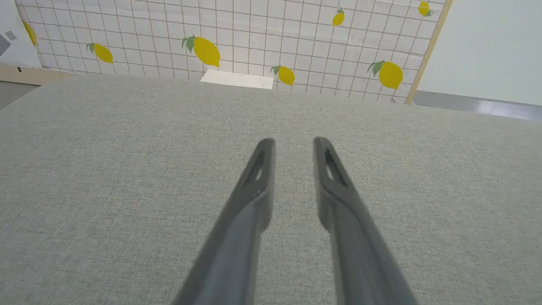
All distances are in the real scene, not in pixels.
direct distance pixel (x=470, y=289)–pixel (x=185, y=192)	225mm
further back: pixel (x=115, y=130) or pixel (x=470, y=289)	Pixel (x=115, y=130)
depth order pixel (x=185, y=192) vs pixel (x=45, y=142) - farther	Pixel (x=45, y=142)
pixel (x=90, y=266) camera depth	192mm
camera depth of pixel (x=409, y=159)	293mm
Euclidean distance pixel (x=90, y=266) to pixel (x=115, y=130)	157mm
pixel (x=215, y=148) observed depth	289mm
